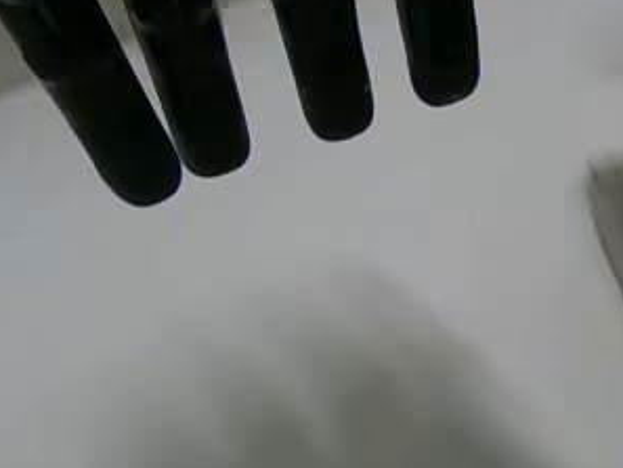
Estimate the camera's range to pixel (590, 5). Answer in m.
Maybe 0.517 m.
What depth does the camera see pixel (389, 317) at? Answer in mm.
328 mm from the camera.
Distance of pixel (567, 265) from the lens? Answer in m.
The depth is 0.326 m.
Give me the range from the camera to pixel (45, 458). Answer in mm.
Estimated at 314 mm.
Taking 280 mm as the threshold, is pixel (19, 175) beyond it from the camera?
yes
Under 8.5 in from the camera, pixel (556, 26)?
no
